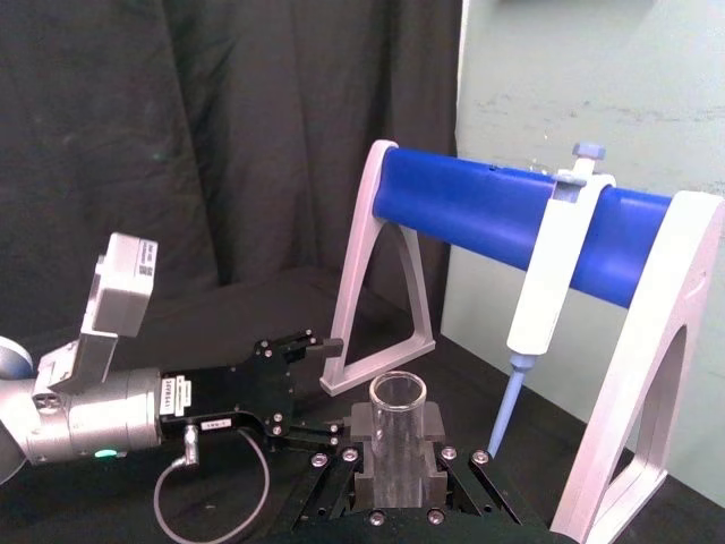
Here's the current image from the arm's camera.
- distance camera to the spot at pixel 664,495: 38.8 cm.
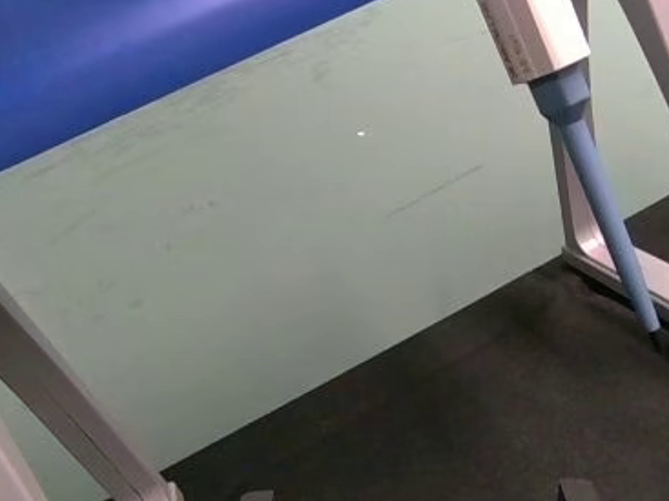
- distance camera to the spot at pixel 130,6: 22.6 cm.
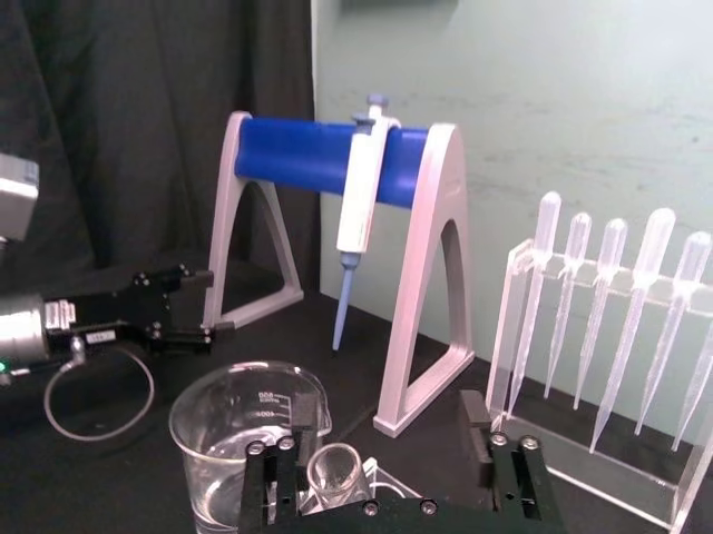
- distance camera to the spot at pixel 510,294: 34.4 cm.
